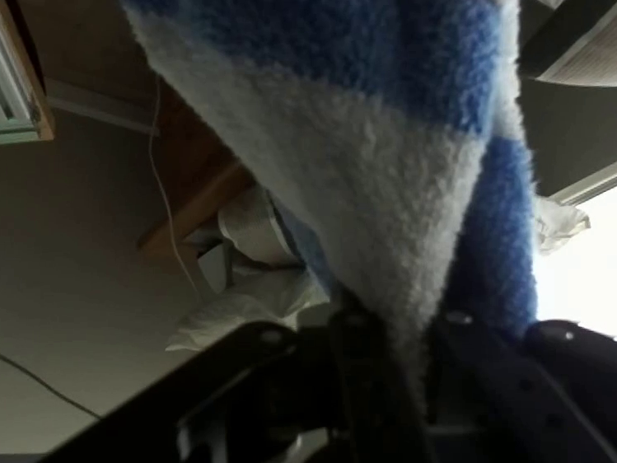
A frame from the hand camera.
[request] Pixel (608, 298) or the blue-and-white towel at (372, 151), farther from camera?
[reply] pixel (608, 298)
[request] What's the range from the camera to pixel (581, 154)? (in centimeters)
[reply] approx. 107.7 centimeters
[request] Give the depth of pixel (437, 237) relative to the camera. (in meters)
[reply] approx. 0.119 meters
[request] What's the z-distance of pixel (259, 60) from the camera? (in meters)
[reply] approx. 0.111 meters
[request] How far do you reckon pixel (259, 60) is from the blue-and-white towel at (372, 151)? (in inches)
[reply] approx. 1.1 inches
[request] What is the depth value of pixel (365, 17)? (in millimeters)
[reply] approx. 107 millimeters
